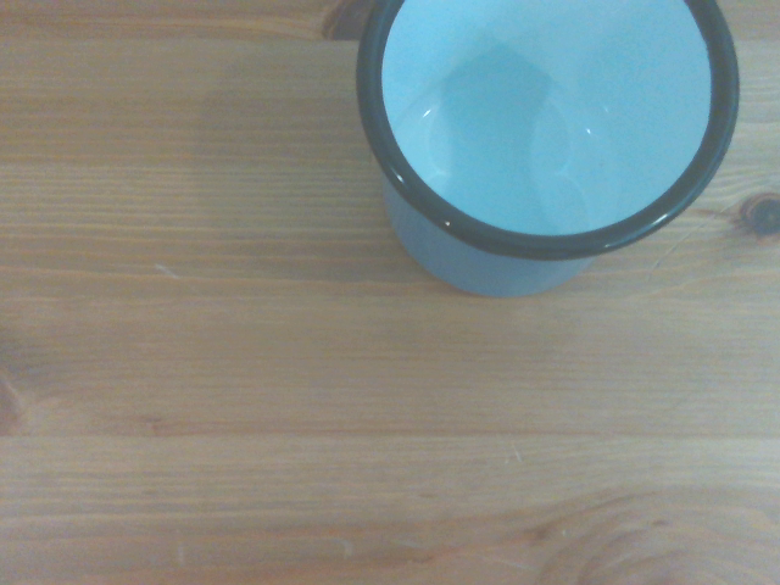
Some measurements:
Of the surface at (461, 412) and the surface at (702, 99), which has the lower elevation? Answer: Of the surface at (461, 412) and the surface at (702, 99), the surface at (461, 412) is lower.
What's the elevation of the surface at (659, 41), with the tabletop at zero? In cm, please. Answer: The surface at (659, 41) is 5.3 cm above the tabletop.
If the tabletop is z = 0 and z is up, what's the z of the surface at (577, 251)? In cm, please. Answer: Relative to the tabletop, the height of the surface at (577, 251) is 8.0 cm.
